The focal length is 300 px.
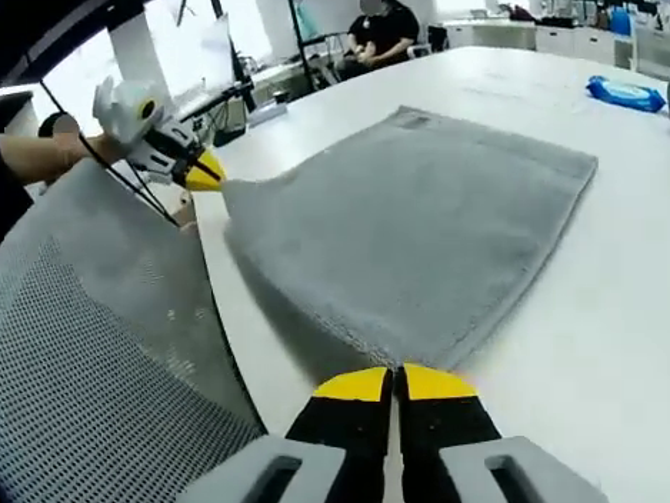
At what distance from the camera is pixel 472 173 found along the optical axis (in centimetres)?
28.8

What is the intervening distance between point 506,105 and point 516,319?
428 millimetres

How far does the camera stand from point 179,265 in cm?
30.1

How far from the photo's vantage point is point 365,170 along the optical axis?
35.6 cm

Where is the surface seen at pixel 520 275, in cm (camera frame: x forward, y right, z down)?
(18.3, 12.9, 1.9)

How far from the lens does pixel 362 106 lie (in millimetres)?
592

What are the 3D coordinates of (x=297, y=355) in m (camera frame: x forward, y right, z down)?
(0.210, -0.029, 0.075)

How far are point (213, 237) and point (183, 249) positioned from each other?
0.05m

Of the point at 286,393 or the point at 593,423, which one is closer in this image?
the point at 593,423

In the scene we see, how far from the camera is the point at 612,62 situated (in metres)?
1.24

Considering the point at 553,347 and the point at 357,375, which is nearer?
the point at 357,375

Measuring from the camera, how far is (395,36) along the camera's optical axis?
6.200ft

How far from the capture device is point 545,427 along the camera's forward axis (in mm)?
115

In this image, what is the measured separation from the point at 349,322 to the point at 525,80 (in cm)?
67.2

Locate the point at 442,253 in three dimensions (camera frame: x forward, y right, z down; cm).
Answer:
(22.2, 8.2, 0.2)

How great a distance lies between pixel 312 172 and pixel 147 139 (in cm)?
22.9

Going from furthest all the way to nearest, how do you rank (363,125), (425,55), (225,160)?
(425,55) → (225,160) → (363,125)

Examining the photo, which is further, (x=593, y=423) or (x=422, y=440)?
(x=593, y=423)

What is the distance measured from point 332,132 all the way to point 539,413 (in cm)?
51.7

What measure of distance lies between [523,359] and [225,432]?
0.20 m

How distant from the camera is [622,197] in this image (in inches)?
7.64

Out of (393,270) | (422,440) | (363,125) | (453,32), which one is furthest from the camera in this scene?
(453,32)

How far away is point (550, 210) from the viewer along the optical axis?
0.697 ft
